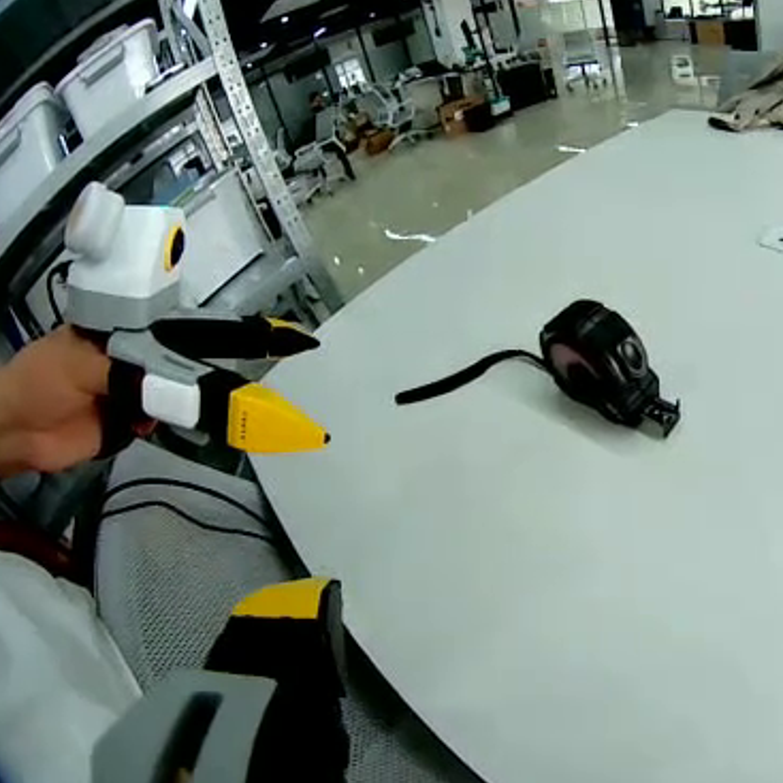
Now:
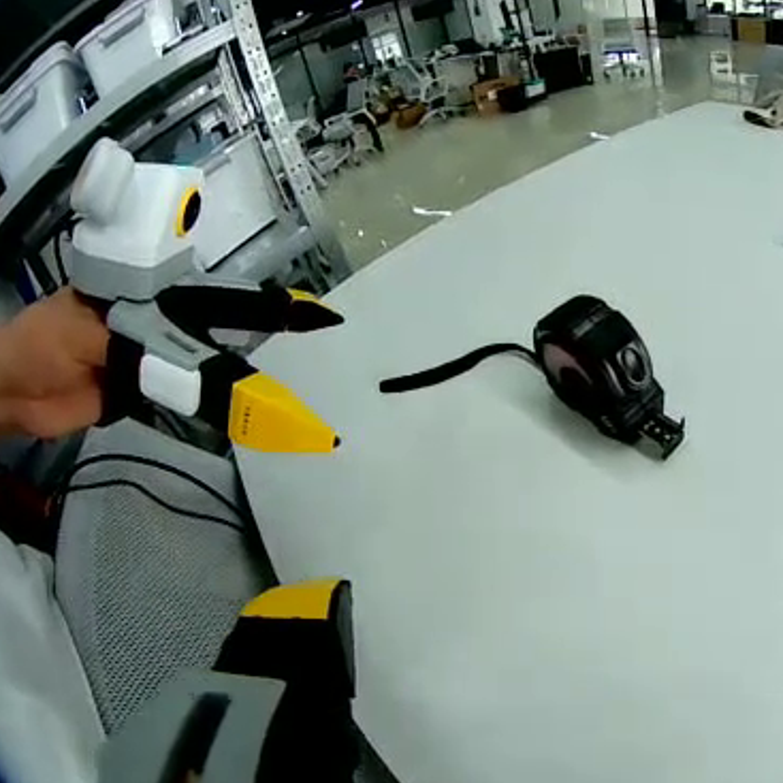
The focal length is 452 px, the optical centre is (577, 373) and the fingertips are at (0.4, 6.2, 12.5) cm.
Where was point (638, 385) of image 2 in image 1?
[638, 373]
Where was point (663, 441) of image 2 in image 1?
[663, 421]
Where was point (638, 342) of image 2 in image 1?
[634, 336]
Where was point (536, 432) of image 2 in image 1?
[547, 425]
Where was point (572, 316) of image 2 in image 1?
[575, 318]
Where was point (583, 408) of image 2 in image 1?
[589, 400]
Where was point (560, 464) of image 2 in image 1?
[569, 453]
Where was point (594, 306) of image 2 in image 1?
[592, 308]
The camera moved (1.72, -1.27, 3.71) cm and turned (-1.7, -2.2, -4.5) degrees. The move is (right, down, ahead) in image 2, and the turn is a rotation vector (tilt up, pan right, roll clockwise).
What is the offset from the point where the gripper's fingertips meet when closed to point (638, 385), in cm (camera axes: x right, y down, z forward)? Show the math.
Match in image 1: (638, 373)
Lens distortion: small
Corrected for the turn = (638, 373) rotated by (1.7, 2.2, 4.5) degrees = (656, 365)
Shift in y = 365 - 385 = -20 px
Pixels from centre = 365 - 373 = -8 px
Depth = (focal length × move down - pixels from centre × move ahead) / shift = (452 × (-1.27) - (-8) × 3.71) / (-20) = (-574.04 - (-29.68)) / (-20) = -544.36 / (-20) = 27.2 cm
Right of the camera = (x - centre x) × depth / focal length = (638 - 577) × 27.2 / 452 = 3.7 cm
Down from the camera = (y - centre y) × depth / focal length = (385 - 373) × 27.2 / 452 = 0.7 cm
Offset = (right, down, depth) - fingertips = (3.7, 0.7, 27.2) - (0.4, 6.2, 12.5) = (3.3, -5.5, 14.7) cm
Between the fingers? no
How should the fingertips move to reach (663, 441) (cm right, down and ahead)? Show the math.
Match in image 1: (663, 421)
Lens distortion: small
Corrected for the turn = (663, 421) rotated by (1.7, 2.2, 4.5) degrees = (677, 415)
Shift in y = 415 - 441 = -26 px
Pixels from centre = 415 - 373 = 42 px
Depth = (focal length × move down - pixels from centre × move ahead) / shift = (452 × (-1.27) - 42 × 3.71) / (-26) = (-574.04 - 155.82) / (-26) = -729.86 / (-26) = 28.1 cm
Right of the camera ≈ 5.5 cm
Down from the camera ≈ 4.3 cm
Offset = (right, down, depth) - fingertips = (5.5, 4.3, 28.1) - (0.4, 6.2, 12.5) = (5.1, -1.9, 15.6) cm
Between the fingers? no
